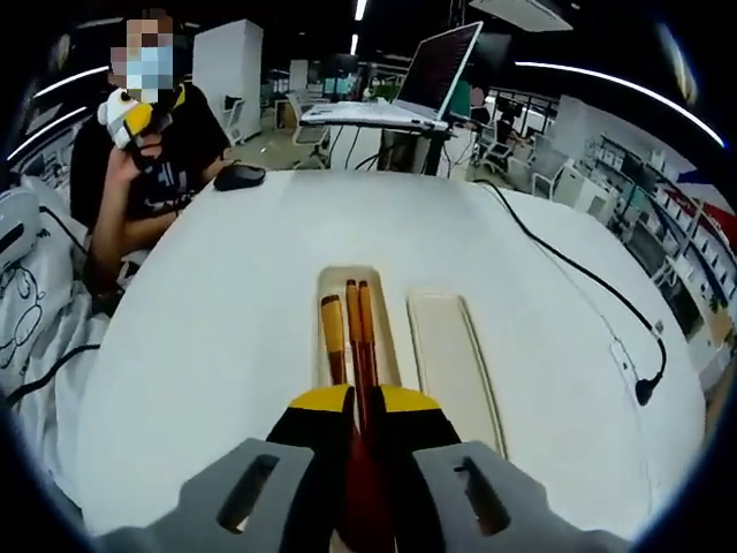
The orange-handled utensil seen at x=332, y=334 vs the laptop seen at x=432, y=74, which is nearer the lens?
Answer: The orange-handled utensil.
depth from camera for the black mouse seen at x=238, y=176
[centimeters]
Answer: Around 35.1 cm.
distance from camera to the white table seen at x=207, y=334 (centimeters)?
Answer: Around 16.3 cm.
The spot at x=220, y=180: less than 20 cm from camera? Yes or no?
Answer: No.
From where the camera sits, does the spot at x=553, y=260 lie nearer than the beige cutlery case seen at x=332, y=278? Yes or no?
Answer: No.
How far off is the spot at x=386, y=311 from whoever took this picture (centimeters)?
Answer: Around 18.2 cm.
